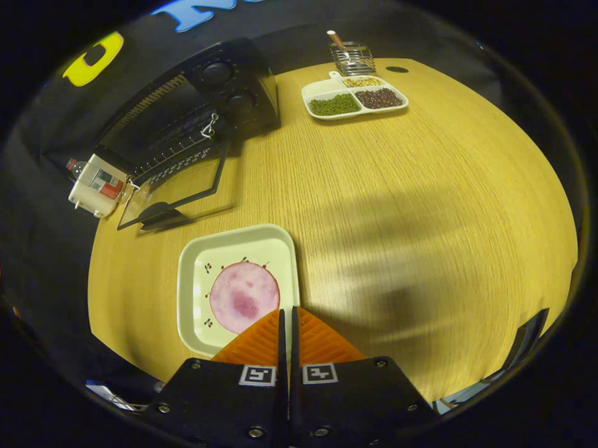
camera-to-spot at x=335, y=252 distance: 17.3 cm
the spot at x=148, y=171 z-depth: 27.4 cm
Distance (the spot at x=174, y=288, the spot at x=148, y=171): 23.9 cm
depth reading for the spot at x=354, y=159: 20.7 cm
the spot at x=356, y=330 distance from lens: 13.8 cm
